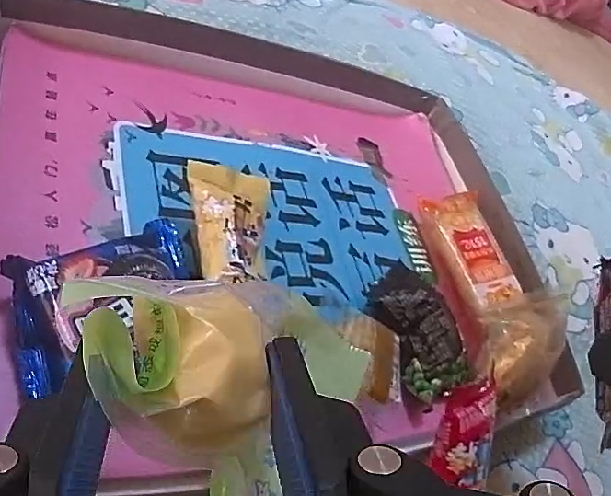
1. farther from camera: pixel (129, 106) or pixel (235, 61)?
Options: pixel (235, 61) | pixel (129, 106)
pixel (235, 61)
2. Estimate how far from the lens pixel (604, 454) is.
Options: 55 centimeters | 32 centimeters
32 centimeters
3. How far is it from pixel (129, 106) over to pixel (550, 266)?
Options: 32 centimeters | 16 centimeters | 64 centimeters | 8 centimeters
32 centimeters
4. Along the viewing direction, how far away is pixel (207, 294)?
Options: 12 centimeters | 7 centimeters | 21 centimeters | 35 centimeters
12 centimeters
